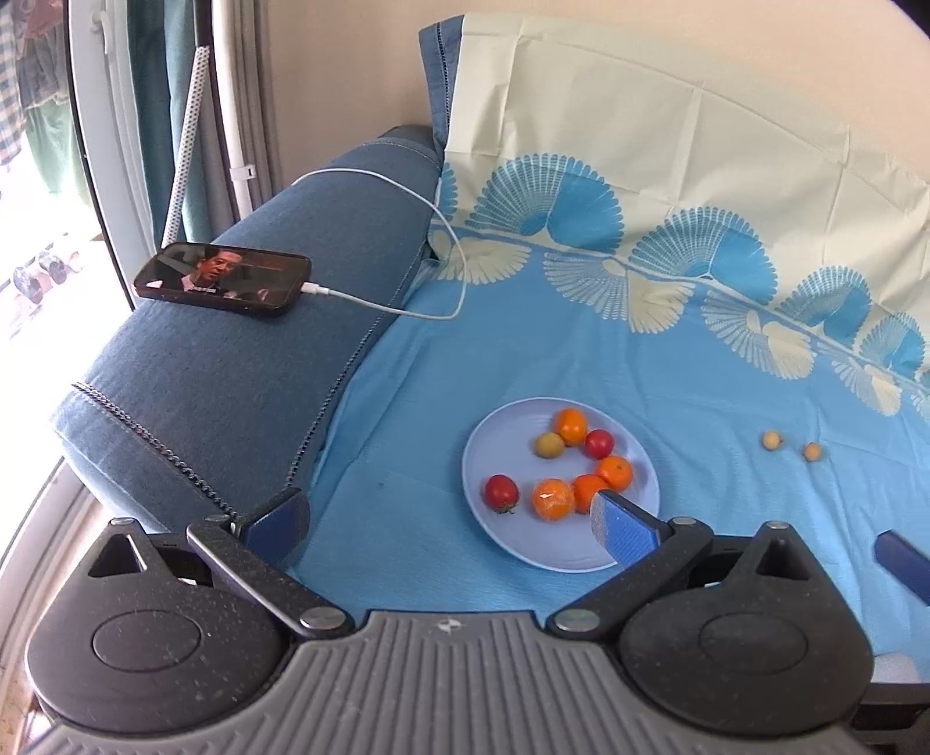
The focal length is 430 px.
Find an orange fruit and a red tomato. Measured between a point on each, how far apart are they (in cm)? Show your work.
Orange fruit: at (553, 496), depth ≈ 36.2 cm
Red tomato: at (501, 493), depth ≈ 37.2 cm
Difference in the image plane ≈ 4.5 cm
Depth difference = 37.2 - 36.2 = 1.0 cm
Distance = √(difference in the image plane² + depth difference²) = √(4.5² + 1.0²) = 4.6 cm
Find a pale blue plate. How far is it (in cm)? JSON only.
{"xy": [499, 446], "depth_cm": 42.7}
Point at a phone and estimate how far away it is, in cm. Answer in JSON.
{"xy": [256, 281], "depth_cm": 32.5}
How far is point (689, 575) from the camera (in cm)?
7.8
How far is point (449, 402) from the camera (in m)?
0.471
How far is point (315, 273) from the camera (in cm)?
38.5
